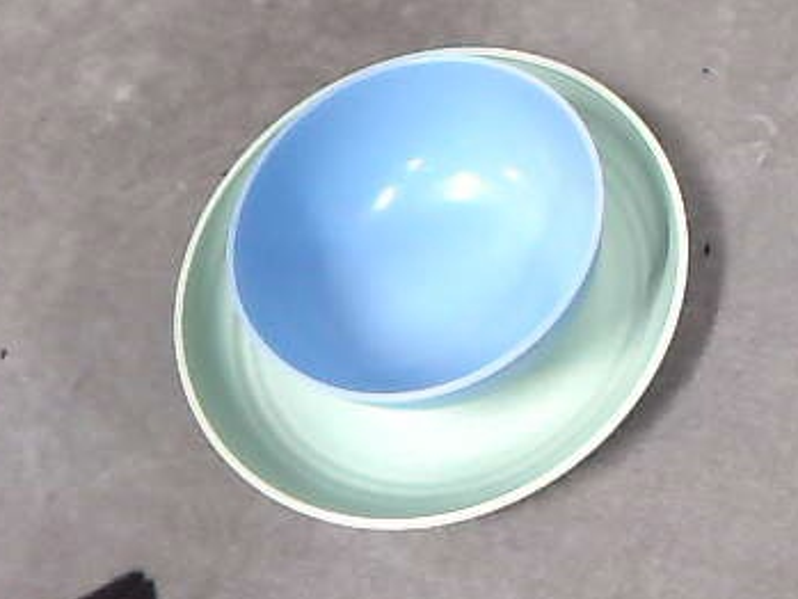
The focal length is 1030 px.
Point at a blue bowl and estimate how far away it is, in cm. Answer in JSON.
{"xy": [417, 222], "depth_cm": 42.0}
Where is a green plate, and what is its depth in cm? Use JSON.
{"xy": [449, 460], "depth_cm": 37.5}
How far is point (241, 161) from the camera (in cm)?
42.1
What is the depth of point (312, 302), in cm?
39.2
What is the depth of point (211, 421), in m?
0.38
